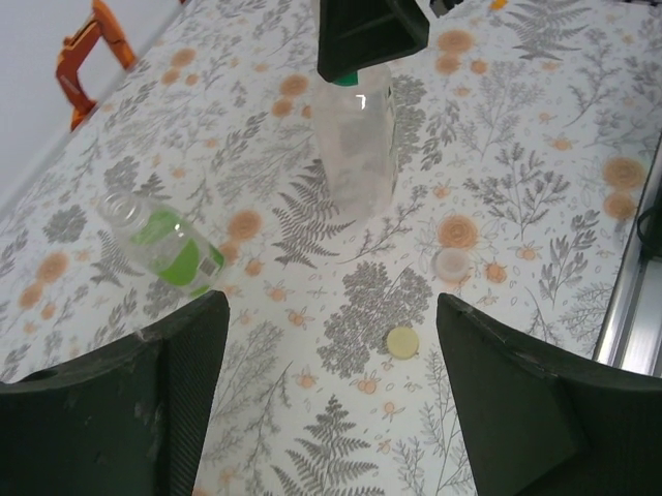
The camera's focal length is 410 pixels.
Relative to the camera, the point at (311, 346) sits at a depth of 400 mm.
The z-distance from the camera to the point at (211, 302) is 132 mm.
Of the point at (365, 113) and the point at (51, 376), the one in front from the camera's view is the point at (51, 376).
Between the point at (201, 329) and the point at (50, 194), the nearer to the camera turns out to be the point at (201, 329).
